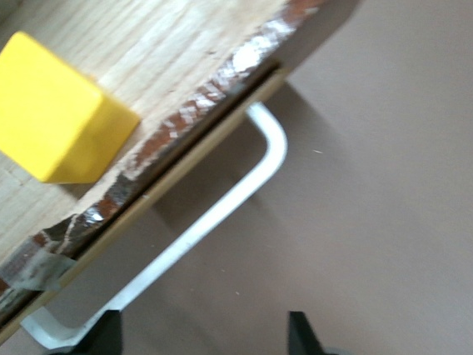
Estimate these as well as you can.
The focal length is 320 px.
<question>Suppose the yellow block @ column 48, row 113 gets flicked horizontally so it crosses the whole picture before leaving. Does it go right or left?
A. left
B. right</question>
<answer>B</answer>
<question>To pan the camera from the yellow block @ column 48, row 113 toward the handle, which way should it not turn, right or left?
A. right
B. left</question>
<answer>B</answer>
